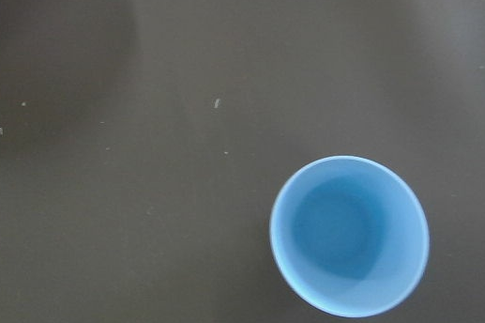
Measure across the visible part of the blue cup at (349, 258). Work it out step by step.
Physical size ≈ 7.9 cm
Edges: (349, 156), (349, 317)
Apparent size = 317 - 156 = 161 px
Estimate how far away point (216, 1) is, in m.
0.322
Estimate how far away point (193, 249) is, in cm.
29.0
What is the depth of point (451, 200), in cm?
28.4
